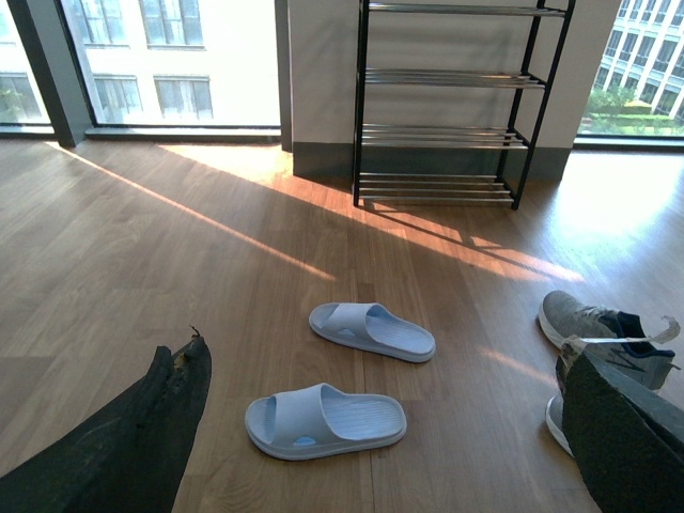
Am I right that the spot at x=49, y=460 is closer to the camera than the spot at x=444, y=448, or not? -> Yes
I need the actual distance from the spot at x=228, y=296 to the spot at x=615, y=415, not the on-screen one. -> 86.1 cm
Relative to the spot at x=615, y=415, how far back does the spot at x=228, y=296 sit? -> 81.0 cm
which one closer to camera, the spot at x=409, y=379 or the spot at x=253, y=317? -> The spot at x=409, y=379
how far away is the spot at x=253, y=317 from the spot at x=49, y=460 -> 78.9 cm
Range to the spot at x=681, y=271? -> 101.2 cm
Can you measure the spot at x=409, y=379 to the spot at x=681, y=271? -> 77.5 cm
